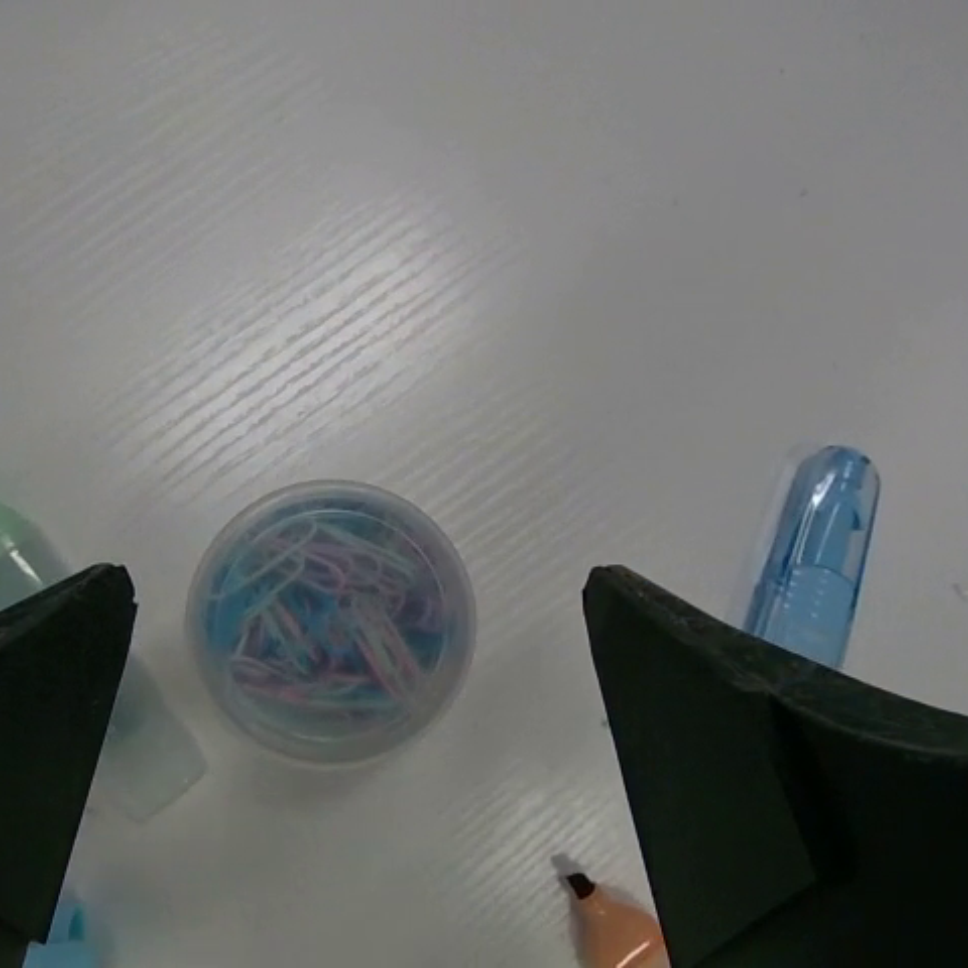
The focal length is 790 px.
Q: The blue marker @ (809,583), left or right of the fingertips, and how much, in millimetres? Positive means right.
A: +119
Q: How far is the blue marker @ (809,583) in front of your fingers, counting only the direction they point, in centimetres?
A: 3.2
